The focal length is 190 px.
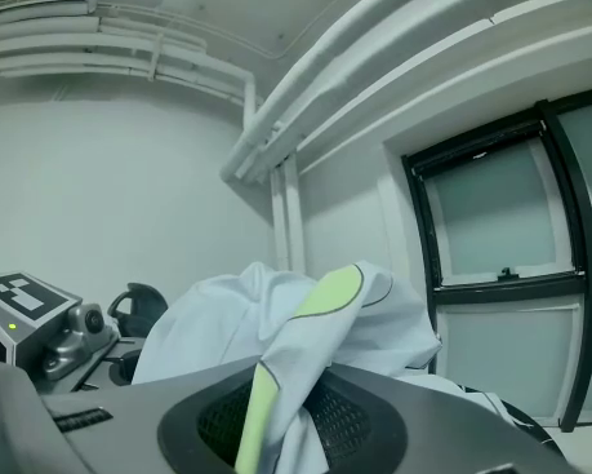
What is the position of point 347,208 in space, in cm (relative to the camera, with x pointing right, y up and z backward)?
(32.0, 17.9, -119.3)

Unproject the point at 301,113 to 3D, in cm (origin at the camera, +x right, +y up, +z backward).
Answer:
(3.2, 69.6, -100.8)

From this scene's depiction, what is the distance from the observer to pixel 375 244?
103.1cm

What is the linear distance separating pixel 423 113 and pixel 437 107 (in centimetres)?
7.6

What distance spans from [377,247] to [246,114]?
121.8 centimetres

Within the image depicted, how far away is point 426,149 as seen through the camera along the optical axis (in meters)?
1.035

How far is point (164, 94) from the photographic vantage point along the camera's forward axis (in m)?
1.364

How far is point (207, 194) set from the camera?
4.702ft

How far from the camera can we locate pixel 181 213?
128.2cm

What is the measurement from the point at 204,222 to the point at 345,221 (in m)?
1.004

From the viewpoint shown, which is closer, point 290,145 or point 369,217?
point 369,217

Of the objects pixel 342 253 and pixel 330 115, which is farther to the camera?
pixel 342 253

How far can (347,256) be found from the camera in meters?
1.177

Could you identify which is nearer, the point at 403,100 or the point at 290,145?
the point at 403,100

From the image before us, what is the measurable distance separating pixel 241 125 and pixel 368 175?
1.400 m

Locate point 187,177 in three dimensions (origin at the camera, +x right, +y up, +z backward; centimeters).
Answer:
(-83.1, 47.3, -136.8)

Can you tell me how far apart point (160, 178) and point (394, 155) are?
5.187ft

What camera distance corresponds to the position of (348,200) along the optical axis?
1.187 meters

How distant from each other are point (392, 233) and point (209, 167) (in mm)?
1437

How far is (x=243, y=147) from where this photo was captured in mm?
1219

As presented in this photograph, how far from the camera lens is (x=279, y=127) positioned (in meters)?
1.356

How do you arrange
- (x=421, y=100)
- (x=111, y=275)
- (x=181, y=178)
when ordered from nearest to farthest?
(x=421, y=100), (x=111, y=275), (x=181, y=178)

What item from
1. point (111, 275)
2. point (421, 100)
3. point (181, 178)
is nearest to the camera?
point (421, 100)
